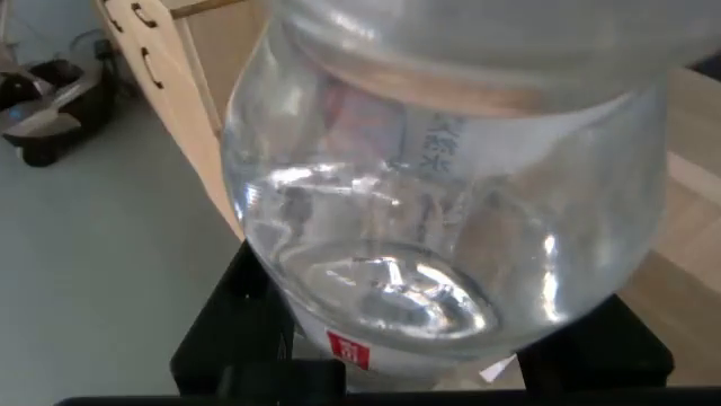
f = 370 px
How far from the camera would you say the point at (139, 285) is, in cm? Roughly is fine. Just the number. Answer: 122
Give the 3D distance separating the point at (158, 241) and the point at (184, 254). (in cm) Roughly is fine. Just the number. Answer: 13
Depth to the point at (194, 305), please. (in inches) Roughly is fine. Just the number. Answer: 46
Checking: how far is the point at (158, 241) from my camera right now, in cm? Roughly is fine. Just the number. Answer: 132
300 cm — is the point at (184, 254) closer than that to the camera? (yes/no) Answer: yes
